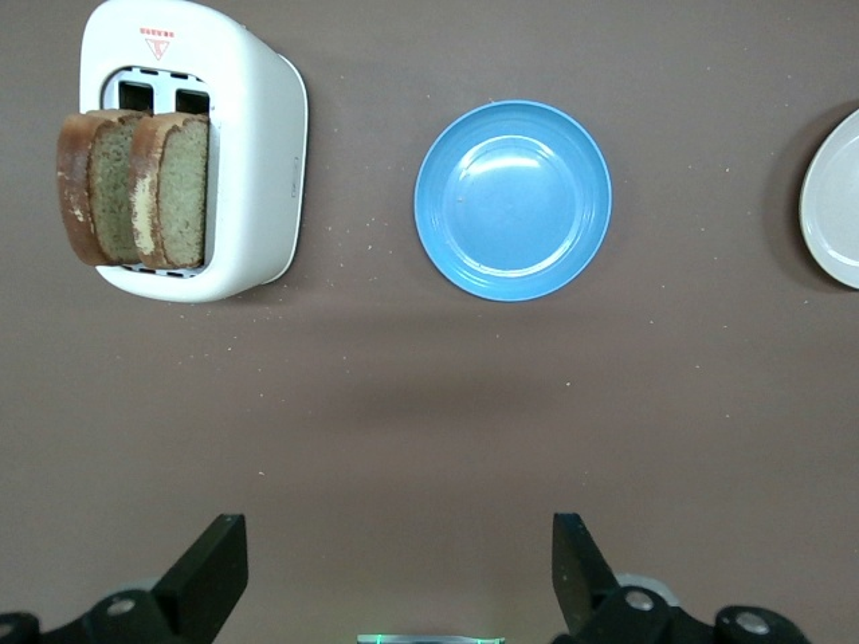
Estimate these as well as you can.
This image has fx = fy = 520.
**What's the along-axis gap between the gripper tips and the blue plate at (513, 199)?**
About 39.1cm along the axis.

**What's the along-axis gap between the gripper tips and the white toaster?**
About 25.1cm along the axis.

**how to center the jaws on the blue plate? left or right, up or down, how much**
That's 9.2cm to the right and 16.2cm up.

**how far sideways is the white toaster from the tool tip**
From here, 12.8cm to the left.

